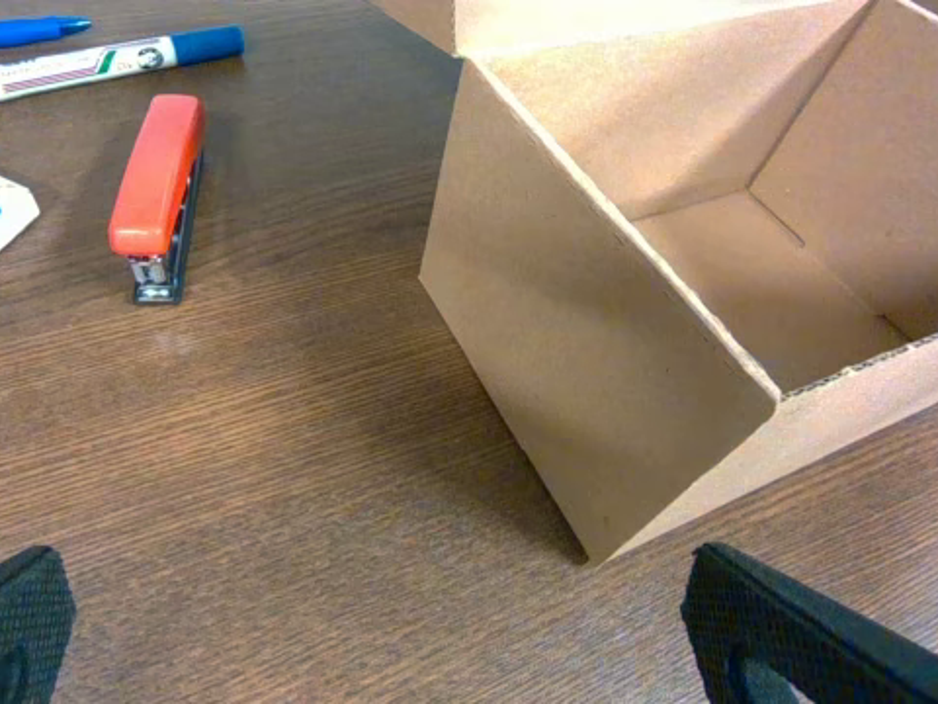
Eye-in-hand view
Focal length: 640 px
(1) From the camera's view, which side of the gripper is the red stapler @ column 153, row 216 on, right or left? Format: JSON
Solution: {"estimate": "left"}
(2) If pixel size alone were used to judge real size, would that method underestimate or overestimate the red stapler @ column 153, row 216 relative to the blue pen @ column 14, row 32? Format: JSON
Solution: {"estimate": "overestimate"}
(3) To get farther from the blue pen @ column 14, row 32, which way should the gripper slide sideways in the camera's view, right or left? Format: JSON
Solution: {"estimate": "right"}
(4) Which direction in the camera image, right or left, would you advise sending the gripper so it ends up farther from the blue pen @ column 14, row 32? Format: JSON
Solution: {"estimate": "right"}
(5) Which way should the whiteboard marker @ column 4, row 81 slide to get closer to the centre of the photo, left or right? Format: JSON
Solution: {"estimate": "right"}
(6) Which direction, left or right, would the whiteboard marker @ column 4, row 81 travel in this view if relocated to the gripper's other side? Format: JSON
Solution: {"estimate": "right"}
